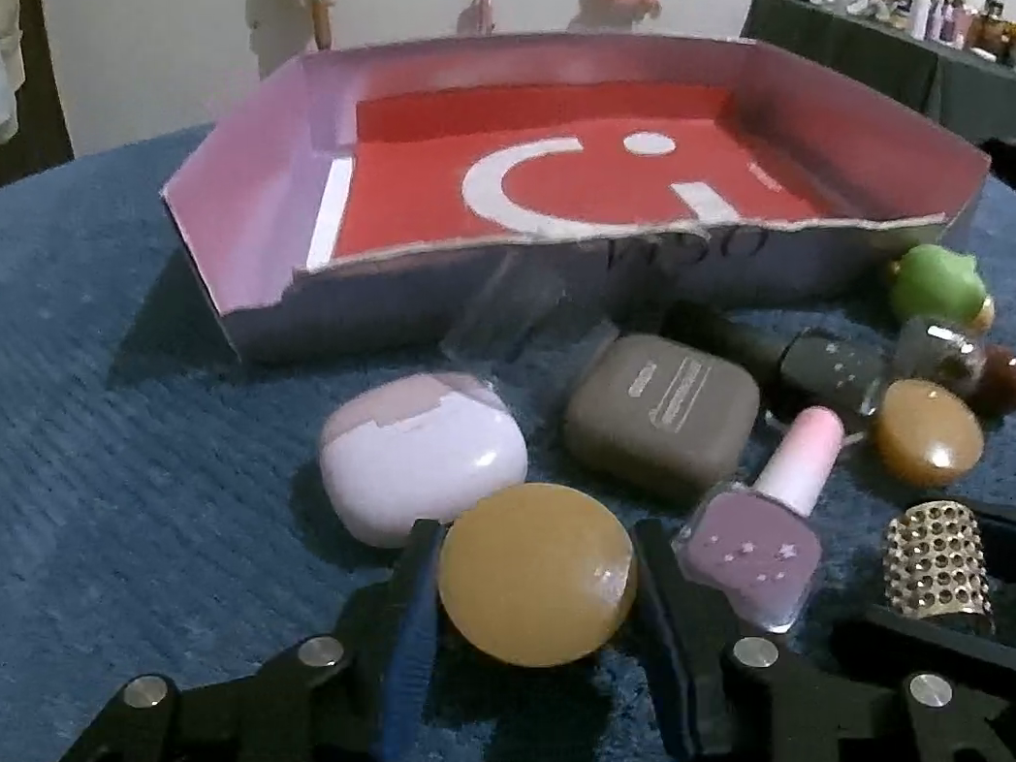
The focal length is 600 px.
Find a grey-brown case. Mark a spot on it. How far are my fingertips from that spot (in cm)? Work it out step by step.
Where the fingertips would meet: at (533, 541), depth ≈ 13.1 cm
Grey-brown case: at (661, 417), depth ≈ 15.4 cm
Forward = object depth − fingertip depth = 15.4 − 13.1 = 2.3 cm
Right of the fingertips ≈ 3.3 cm
Down from the fingertips ≈ -2.7 cm
Straight-line distance = √(forward² + right² + down²) = √(2.3² + 3.3² + (-2.7)²) = 4.8 cm
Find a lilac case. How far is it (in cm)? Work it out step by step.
Position in the image: (424, 460)
Edges: (326, 495), (508, 410)
Span in pixels = √((508 − 326)² + (495 − 410)²) = 201 px
Actual span ≈ 5.0 cm
Distance = focal length × actual span ÷ span in pixels = 600 × 5.0 ÷ 201 = 14.9 cm
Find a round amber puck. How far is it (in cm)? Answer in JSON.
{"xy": [537, 588], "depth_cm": 10.4}
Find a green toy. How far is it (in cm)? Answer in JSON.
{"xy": [937, 286], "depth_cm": 19.0}
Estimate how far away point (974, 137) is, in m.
1.030
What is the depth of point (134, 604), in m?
0.125
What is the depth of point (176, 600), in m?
0.128
